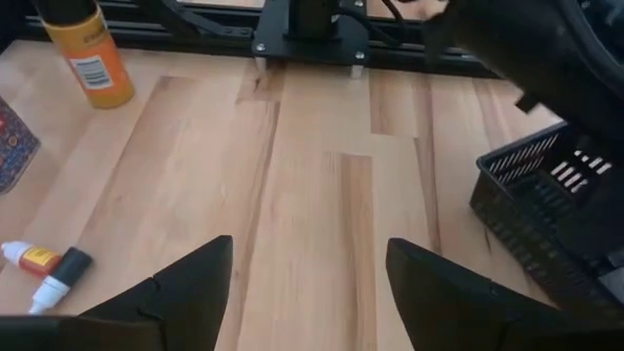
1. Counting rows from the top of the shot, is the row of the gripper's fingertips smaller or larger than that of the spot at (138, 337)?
Smaller.
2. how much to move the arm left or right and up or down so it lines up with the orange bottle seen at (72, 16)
Left: 183 millimeters / up: 91 millimeters.
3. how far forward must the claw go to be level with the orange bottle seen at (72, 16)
210 millimeters.
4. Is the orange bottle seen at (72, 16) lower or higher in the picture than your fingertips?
Higher.
